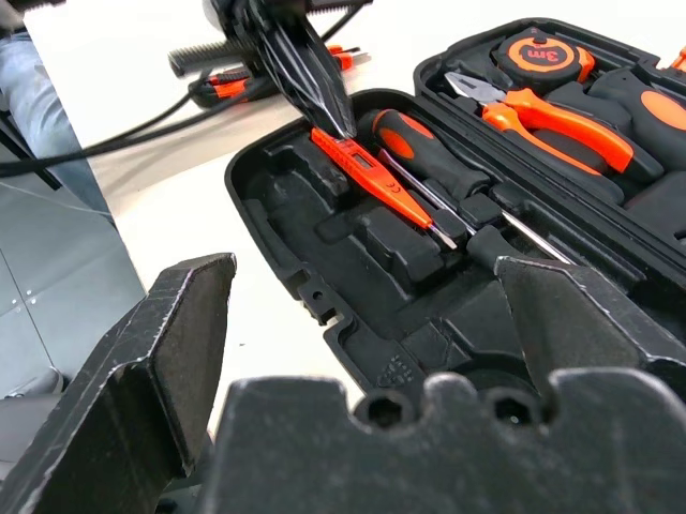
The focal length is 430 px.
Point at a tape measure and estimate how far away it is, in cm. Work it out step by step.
Position in the image: (539, 61)
Edges: (500, 45), (582, 81)
Size in the image = sqrt((582 - 500)**2 + (81 - 45)**2) = 90 px
True size ~ 6.2 cm
Distance from the camera = focal length * true size / size in the image = 430 * 6.2 / 90 = 29.6 cm
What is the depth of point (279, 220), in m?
0.258
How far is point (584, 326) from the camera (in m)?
0.069
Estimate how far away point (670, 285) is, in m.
0.186
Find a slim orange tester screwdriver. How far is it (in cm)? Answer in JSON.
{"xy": [358, 163], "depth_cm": 24.9}
